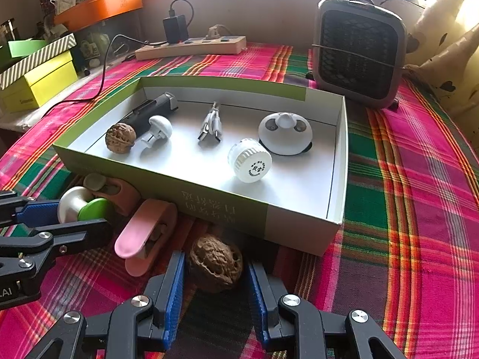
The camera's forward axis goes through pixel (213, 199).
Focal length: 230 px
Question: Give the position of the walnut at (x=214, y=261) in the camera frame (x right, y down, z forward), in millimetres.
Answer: (1, 29, 104)

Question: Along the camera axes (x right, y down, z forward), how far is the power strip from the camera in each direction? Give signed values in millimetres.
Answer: (30, -302, 379)

